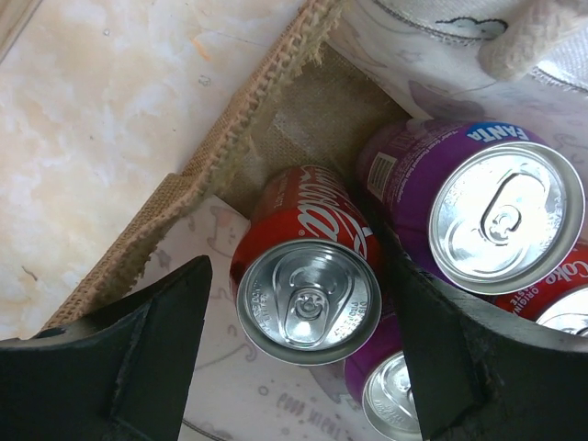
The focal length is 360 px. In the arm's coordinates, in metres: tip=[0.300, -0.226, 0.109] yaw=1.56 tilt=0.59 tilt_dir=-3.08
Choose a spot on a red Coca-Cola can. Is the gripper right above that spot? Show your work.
Red Coca-Cola can: at (308, 299)
Where the gripper would land: (300, 267)
Error right in the picture ~ 0.003 m
Error up in the picture ~ -0.004 m
Picture right, in the arm's axes = (cos(yaw), sin(yaw)) = (cos(1.56), sin(1.56)) = (0.011, 1.000)
Picture up, in the arm's axes = (-sin(yaw), cos(yaw)) = (-1.000, 0.011)
Move = error right * picture right + error up * picture up = 0.003 * (0.011, 1.000) + (-0.004) * (-1.000, 0.011) = (0.004, 0.003) m
Target = tip + move = (0.300, -0.226) + (0.004, 0.003) = (0.304, -0.223) m
Length of the move = sqrt(0.004**2 + 0.003**2) = 0.005 m
Lined up (within 0.02 m)? 0.005 < 0.02, so yes
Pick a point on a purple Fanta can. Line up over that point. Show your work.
Purple Fanta can: at (496, 216)
Where the gripper would land: (300, 267)
Error right in the picture ~ 0.067 m
Error up in the picture ~ 0.028 m
Picture right, in the arm's axes = (cos(yaw), sin(yaw)) = (cos(1.56), sin(1.56)) = (0.011, 1.000)
Picture up, in the arm's axes = (-sin(yaw), cos(yaw)) = (-1.000, 0.011)
Move = error right * picture right + error up * picture up = 0.067 * (0.011, 1.000) + 0.028 * (-1.000, 0.011) = (-0.027, 0.067) m
Target = tip + move = (0.300, -0.226) + (-0.027, 0.067) = (0.273, -0.159) m
Length of the move = sqrt((-0.027)**2 + 0.067**2) = 0.072 m
Lined up before moving (within 0.02 m)? 0.072 >= 0.02, so no
